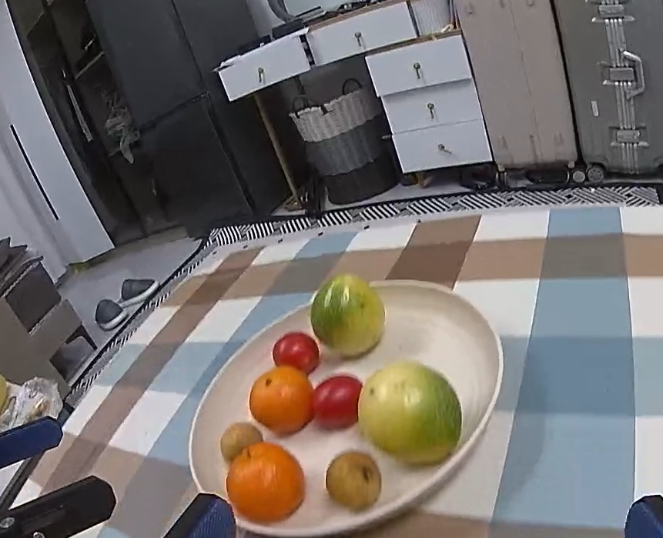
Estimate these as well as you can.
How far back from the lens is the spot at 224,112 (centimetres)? about 202.1 centimetres
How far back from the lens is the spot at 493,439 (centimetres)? about 22.0 centimetres
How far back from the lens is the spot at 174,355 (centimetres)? about 43.9 centimetres
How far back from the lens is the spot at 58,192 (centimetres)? about 300.3 centimetres
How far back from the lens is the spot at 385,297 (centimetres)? about 33.7 centimetres
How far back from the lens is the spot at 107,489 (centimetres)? about 16.2 centimetres
